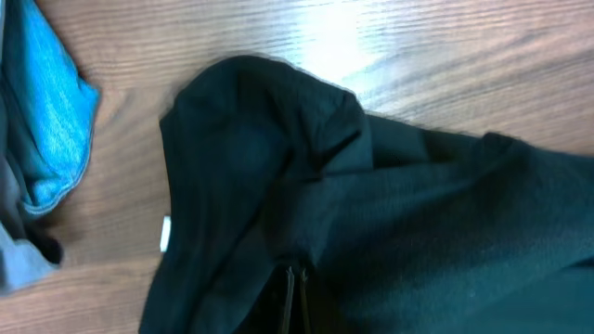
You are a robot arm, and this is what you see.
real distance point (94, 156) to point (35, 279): 8 centimeters
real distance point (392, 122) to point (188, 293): 20 centimeters
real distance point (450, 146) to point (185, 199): 20 centimeters
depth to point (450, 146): 23 centimeters
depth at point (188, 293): 23 centimeters
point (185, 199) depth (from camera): 22 centimeters
